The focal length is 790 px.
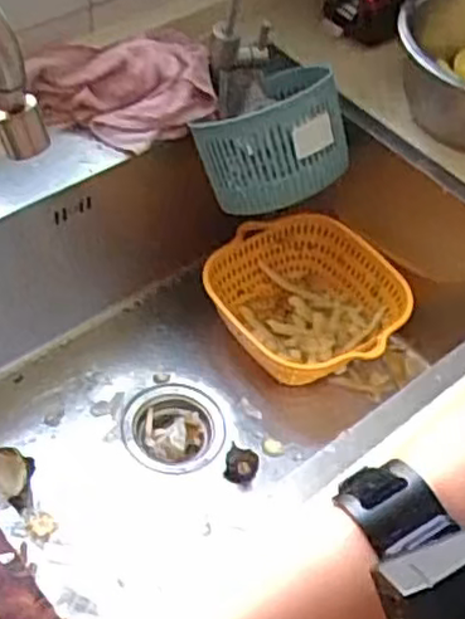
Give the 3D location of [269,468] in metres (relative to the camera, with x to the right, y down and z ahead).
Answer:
(0.038, 0.166, 0.821)

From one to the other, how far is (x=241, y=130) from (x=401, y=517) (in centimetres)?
50.0

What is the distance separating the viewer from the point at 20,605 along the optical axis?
47.4 centimetres

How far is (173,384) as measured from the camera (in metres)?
0.879

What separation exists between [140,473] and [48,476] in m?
0.094

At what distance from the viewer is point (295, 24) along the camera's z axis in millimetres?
924

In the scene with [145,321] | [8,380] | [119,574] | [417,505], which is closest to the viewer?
[417,505]

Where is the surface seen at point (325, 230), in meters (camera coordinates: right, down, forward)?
(0.107, -0.090, 0.937)

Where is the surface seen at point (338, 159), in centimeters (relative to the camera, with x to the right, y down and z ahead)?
(10.4, -14.8, 80.5)

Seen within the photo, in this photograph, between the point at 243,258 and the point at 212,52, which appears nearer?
the point at 212,52

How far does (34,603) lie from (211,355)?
0.468 metres

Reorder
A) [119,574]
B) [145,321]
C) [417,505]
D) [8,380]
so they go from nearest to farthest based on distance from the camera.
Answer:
[417,505] → [119,574] → [8,380] → [145,321]

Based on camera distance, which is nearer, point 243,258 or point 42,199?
point 42,199

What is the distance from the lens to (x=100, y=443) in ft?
2.707

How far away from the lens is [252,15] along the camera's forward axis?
90.1 cm

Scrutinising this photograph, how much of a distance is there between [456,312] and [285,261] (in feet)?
0.680

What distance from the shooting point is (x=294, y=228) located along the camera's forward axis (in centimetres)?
93.5

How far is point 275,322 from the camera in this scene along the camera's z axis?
3.048 feet

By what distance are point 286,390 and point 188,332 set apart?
0.445 feet

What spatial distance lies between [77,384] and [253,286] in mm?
243

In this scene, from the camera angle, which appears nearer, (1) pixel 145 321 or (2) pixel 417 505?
(2) pixel 417 505

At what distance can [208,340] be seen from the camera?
0.925 metres

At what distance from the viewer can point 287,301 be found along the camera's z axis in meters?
0.952
